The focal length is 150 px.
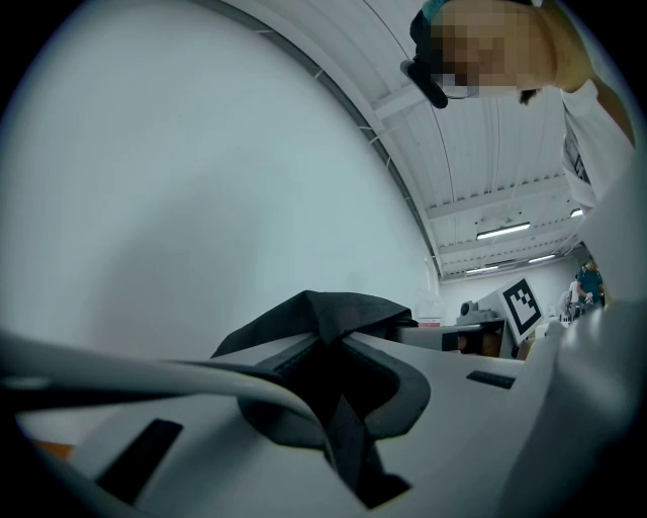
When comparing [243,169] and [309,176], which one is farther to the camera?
[309,176]

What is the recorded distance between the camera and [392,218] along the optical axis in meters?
1.201

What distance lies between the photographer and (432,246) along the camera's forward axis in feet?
10.272

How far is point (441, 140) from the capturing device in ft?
3.847

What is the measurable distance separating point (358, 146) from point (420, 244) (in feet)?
6.279

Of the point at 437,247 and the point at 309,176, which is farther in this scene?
the point at 437,247

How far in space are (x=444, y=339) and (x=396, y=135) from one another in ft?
6.205

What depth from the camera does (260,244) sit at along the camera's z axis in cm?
32.1

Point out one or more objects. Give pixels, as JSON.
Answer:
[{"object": "dark strap", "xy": [339, 405]}]

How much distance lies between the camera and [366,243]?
710mm

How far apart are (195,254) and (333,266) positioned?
37.2 cm

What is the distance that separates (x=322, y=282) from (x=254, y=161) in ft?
1.260

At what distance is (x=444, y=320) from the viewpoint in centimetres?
105.4

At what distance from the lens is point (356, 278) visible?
1.902 feet

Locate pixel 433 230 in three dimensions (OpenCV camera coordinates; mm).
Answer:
(2338, -593, 2878)

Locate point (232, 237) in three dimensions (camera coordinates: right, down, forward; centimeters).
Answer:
(-18.6, -4.1, 27.6)

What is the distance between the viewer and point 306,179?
1.563 feet

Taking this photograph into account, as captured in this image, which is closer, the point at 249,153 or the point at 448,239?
the point at 249,153
